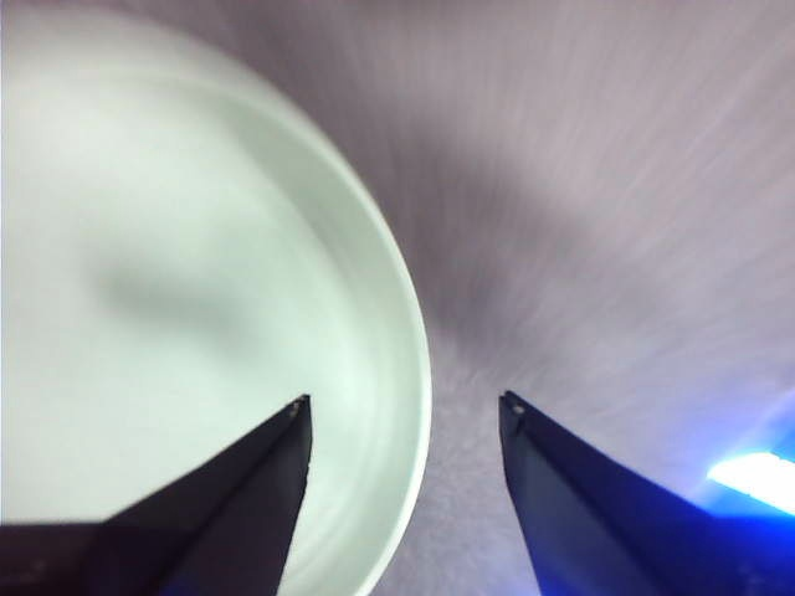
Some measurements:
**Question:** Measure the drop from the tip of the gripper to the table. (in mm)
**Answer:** 49 millimeters

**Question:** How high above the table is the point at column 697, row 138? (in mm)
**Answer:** 0 millimeters

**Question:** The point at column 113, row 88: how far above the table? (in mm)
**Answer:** 15 millimeters

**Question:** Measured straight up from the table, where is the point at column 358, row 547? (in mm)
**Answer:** 17 millimeters

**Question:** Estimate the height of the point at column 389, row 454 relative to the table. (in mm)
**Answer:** 17 millimeters

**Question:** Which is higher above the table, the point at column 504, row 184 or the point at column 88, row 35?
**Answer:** the point at column 88, row 35

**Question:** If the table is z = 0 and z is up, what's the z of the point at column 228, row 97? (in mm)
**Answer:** 22 millimeters

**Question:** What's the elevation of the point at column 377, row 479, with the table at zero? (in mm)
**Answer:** 15 millimeters

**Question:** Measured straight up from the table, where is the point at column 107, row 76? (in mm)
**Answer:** 17 millimeters

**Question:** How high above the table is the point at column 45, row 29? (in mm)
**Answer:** 23 millimeters

